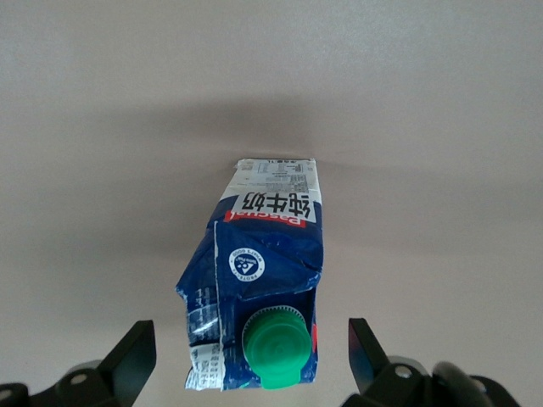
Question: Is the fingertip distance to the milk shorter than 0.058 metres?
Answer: yes

